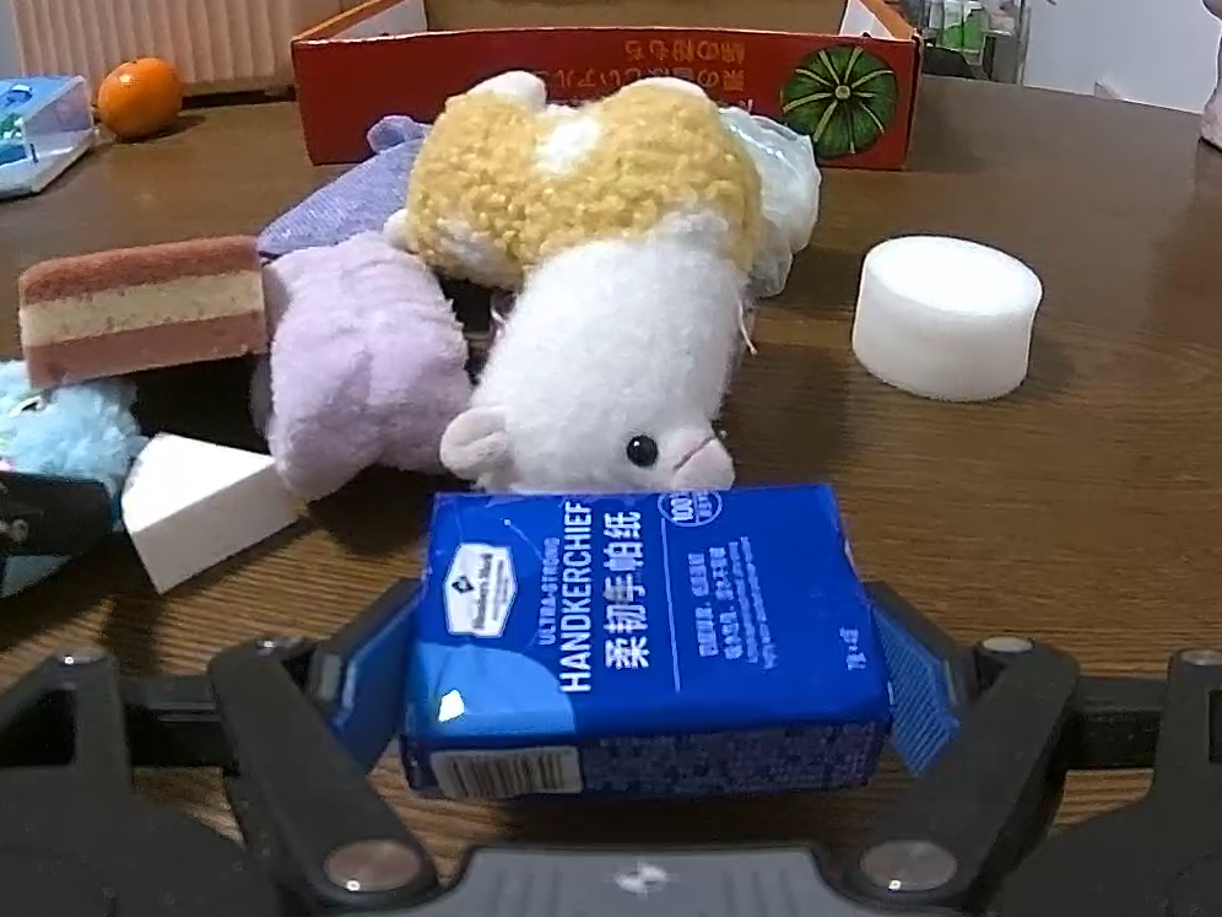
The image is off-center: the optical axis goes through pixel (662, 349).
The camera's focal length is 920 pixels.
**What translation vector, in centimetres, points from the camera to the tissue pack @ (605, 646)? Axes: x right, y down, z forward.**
[-0.6, 3.6, 12.0]

